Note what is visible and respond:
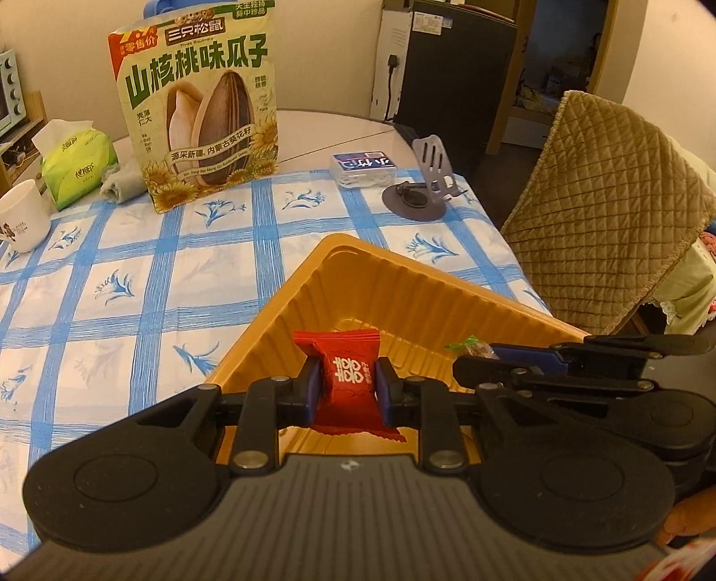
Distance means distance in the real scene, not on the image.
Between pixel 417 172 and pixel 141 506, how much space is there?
52.1cm

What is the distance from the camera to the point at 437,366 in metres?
0.272

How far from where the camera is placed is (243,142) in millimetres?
396

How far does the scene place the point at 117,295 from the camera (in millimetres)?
290

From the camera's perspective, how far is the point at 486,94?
29.27 inches

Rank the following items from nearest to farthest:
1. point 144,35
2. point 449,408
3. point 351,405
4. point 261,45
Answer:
point 449,408 < point 351,405 < point 144,35 < point 261,45

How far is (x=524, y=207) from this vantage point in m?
0.752

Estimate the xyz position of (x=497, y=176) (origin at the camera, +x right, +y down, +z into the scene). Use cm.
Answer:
(110.3, -80.2, 224.7)

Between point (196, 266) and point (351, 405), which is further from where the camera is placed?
point (196, 266)

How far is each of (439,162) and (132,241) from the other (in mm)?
394

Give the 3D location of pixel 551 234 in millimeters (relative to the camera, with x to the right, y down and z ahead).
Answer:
(484, -116, 694)

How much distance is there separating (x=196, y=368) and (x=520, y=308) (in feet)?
0.874

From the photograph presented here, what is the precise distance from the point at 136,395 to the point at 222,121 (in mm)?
321

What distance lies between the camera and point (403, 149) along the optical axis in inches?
22.13

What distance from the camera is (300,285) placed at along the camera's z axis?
0.236 metres

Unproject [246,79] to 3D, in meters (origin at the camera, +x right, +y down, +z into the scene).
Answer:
(-0.124, -0.245, 0.334)

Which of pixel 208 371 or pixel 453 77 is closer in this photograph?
pixel 208 371

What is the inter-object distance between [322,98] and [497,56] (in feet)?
1.892

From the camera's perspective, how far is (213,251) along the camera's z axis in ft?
1.132

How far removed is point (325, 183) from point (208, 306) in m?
0.246

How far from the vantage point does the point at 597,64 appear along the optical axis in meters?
1.135

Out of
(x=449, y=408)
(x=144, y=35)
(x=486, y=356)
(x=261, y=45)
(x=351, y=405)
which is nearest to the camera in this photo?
(x=449, y=408)

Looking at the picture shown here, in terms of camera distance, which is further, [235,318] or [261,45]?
[261,45]
